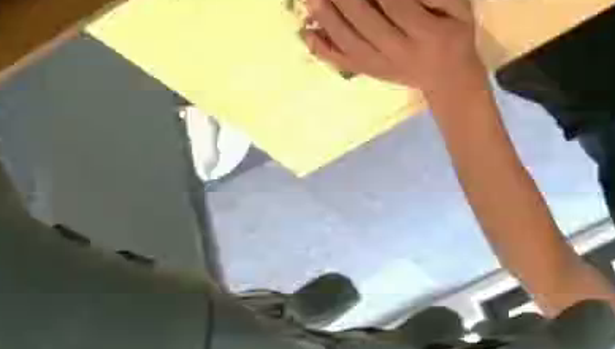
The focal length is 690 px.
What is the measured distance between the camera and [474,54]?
518 millimetres

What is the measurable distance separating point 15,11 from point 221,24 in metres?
0.200

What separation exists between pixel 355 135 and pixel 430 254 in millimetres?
2606

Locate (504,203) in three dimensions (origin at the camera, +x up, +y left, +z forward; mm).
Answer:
(-25, -169, 572)

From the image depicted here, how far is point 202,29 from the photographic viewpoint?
467mm

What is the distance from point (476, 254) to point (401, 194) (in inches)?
41.33

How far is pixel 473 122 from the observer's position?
0.538m

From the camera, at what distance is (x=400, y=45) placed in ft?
1.569

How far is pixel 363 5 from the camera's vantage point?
45.9cm

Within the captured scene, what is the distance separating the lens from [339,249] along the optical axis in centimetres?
278.6

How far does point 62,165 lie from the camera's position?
1.051 metres

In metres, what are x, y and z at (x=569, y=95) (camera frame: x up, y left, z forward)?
(0.099, -0.331, 0.829)

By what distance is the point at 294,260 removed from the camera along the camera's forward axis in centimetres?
275.5

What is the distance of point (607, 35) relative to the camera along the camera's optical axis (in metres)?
0.779

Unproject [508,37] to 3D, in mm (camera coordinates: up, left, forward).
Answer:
(118, -173, 571)

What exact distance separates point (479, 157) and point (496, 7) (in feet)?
0.403
